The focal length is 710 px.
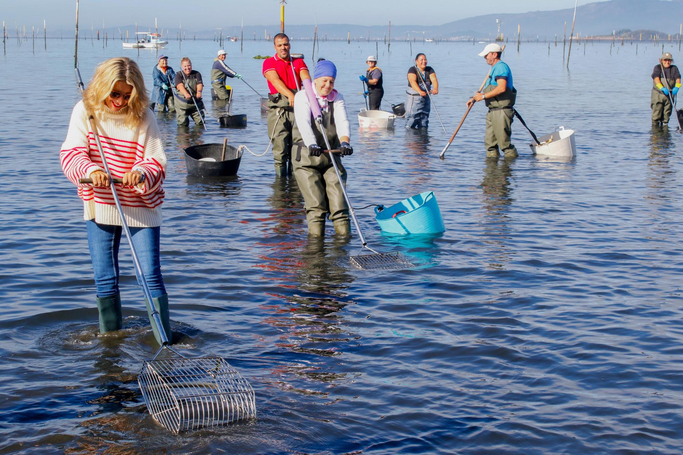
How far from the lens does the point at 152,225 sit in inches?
184

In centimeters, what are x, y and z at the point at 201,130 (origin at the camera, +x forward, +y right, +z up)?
(1831, -360, 251)

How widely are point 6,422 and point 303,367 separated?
1.93 m

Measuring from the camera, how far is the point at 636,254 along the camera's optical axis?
315 inches

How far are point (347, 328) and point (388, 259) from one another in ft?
6.03

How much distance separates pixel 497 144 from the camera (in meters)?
14.3

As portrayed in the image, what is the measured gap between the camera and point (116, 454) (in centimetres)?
392

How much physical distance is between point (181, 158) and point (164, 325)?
9.52m

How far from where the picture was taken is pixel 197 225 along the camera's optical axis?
914 centimetres

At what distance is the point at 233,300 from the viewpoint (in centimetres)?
648

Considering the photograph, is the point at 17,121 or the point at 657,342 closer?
the point at 657,342

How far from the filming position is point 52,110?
2141 centimetres

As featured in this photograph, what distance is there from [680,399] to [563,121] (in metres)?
17.7

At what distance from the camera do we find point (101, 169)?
4.44m

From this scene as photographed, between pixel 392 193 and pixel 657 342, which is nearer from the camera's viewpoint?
pixel 657 342

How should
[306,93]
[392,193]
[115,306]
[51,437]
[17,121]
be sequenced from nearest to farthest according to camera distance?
[51,437]
[115,306]
[306,93]
[392,193]
[17,121]

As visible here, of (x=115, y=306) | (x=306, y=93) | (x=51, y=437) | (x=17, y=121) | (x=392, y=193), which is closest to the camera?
(x=51, y=437)

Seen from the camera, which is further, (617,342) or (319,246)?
(319,246)

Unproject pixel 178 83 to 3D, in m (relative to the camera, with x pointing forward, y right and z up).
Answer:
(17.59, -4.05, 3.56)

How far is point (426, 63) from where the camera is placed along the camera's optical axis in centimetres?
1814

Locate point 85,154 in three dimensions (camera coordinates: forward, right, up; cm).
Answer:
(449, -162, 46)

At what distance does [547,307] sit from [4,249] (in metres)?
5.77

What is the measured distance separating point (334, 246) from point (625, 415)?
4.21 metres
